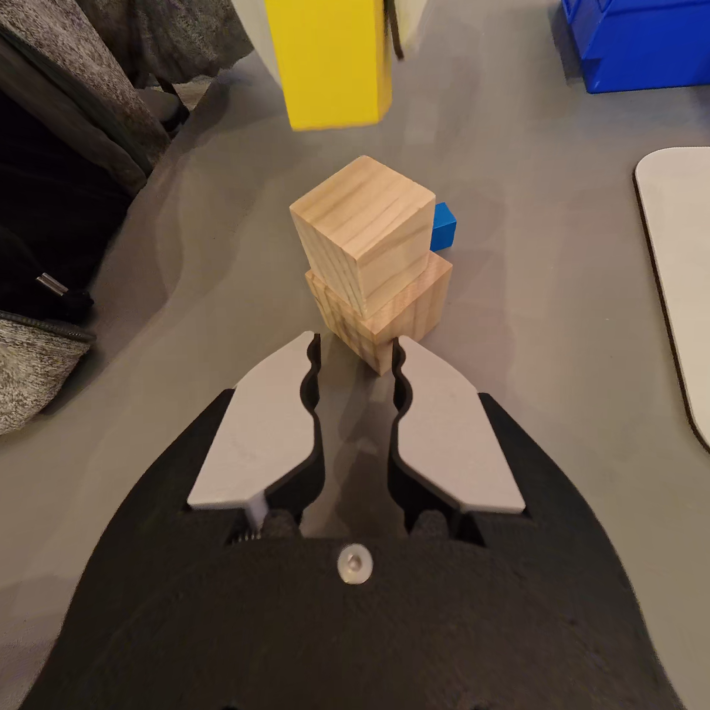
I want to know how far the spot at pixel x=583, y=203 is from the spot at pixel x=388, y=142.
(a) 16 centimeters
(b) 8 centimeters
(a)
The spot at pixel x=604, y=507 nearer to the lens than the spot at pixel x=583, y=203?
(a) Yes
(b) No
(a)
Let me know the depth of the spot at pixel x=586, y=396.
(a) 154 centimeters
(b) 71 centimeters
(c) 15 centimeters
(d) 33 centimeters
(c)
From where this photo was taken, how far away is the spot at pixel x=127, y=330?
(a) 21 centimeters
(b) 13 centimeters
(a)
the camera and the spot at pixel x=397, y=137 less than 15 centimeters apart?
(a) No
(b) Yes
(a)
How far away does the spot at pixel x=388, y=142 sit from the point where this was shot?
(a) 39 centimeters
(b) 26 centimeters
(b)
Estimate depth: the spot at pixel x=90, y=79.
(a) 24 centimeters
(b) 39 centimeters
(a)
